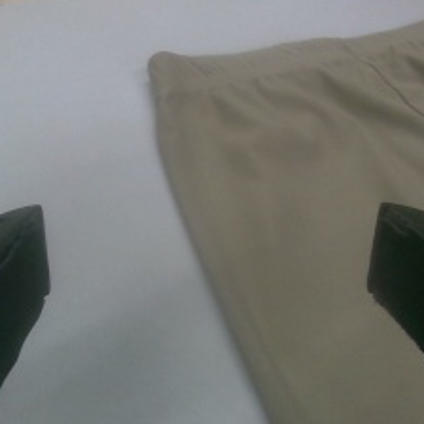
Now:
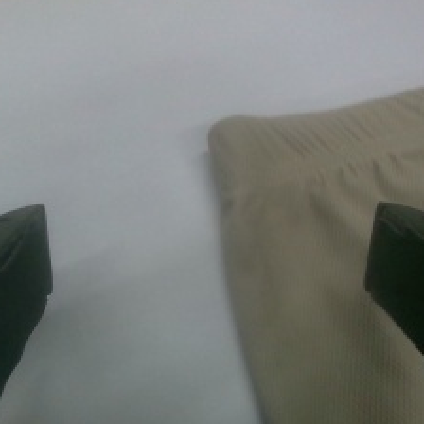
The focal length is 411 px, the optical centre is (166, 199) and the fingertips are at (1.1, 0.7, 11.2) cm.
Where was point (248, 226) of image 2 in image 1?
[172, 112]
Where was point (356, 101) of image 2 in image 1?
[247, 49]
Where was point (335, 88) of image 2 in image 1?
[233, 41]
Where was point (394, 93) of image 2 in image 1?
[272, 45]
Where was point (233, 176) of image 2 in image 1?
[161, 82]
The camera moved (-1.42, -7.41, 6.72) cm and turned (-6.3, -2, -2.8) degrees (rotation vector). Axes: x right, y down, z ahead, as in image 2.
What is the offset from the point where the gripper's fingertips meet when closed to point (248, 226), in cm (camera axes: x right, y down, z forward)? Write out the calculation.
Same point in image 1: (172, 112)
Lens distortion: small
Corrected for the turn = (172, 112) rotated by (6.3, 2, 2.8) degrees = (192, 64)
Shift in y = 64 - 226 = -162 px
Pixels from centre = 64 - 199 = -135 px
Depth = (focal length · move down - pixels from centre · move ahead) / shift = (411 · (-7.41) - (-135) · 6.72) / (-162) = (-3045.51 - (-907.2)) / (-162) = -2138.31 / (-162) = 13.2 cm
Right of the camera = (x - centre x) · depth / focal length = (248 - 166) · 13.2 / 411 = 2.6 cm
Down from the camera = (y - centre y) · depth / focal length = (226 - 199) · 13.2 / 411 = 0.9 cm
Offset = (right, down, depth) - fingertips = (2.6, 0.9, 13.2) - (1.1, 0.7, 11.2) = (1.5, 0.2, 2.0) cm
If I closed now, would that point be between the fingertips? no
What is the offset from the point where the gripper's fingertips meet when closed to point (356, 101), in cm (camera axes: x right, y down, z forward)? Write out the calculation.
Same point in image 1: (247, 49)
Lens distortion: small
Corrected for the turn = (247, 49) rotated by (6.3, 2, 2.8) degrees = (275, -1)
Shift in y = -1 - 101 = -102 px
Pixels from centre = -1 - 199 = -200 px
Depth = (focal length · move down - pixels from centre · move ahead) / shift = (411 · (-7.41) - (-200) · 6.72) / (-102) = (-3045.51 - (-1344)) / (-102) = -1701.51 / (-102) = 16.7 cm
Right of the camera = (x - centre x) · depth / focal length = (356 - 166) · 16.7 / 411 = 7.7 cm
Down from the camera = (y - centre y) · depth / focal length = (101 - 199) · 16.7 / 411 = -4.0 cm
Offset = (right, down, depth) - fingertips = (7.7, -4.0, 16.7) - (1.1, 0.7, 11.2) = (6.6, -4.7, 5.5) cm
If I closed now, would that point be between the fingertips? no
